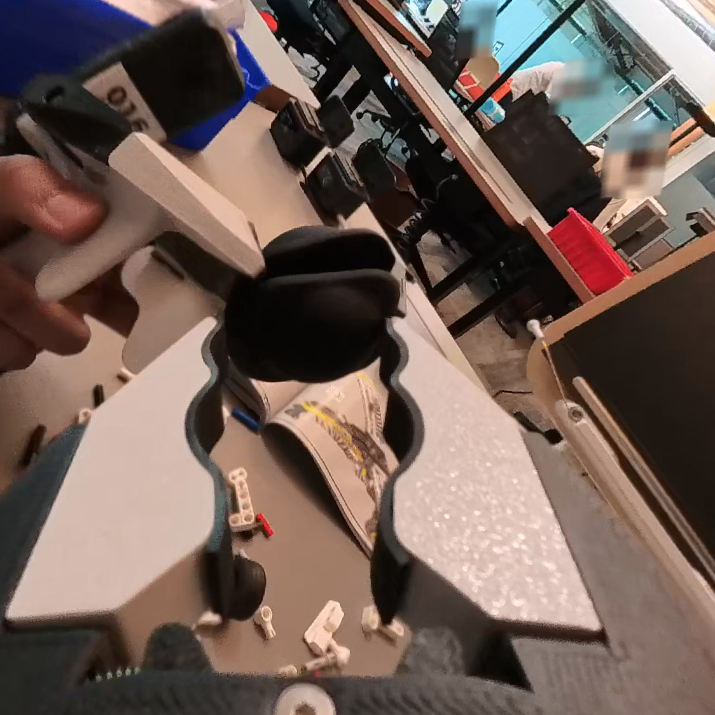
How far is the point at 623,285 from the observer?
18.65 inches

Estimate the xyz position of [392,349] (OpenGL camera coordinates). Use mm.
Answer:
(7, 2, -124)

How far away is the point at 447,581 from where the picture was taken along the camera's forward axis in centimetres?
6.8

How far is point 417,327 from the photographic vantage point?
0.692 m

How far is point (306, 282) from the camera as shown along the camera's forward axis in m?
0.132

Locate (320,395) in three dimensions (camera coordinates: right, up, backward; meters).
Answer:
(-0.033, -0.031, -0.407)

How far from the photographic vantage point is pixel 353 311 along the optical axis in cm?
13.4

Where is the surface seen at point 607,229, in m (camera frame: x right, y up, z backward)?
(1.542, 0.814, -3.450)

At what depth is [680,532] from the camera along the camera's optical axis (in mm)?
422

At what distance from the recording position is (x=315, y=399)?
1.307ft

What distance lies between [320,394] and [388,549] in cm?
33.4

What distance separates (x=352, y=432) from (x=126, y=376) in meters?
0.180

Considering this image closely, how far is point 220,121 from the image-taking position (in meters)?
0.495

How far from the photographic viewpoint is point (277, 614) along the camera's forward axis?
0.957 feet
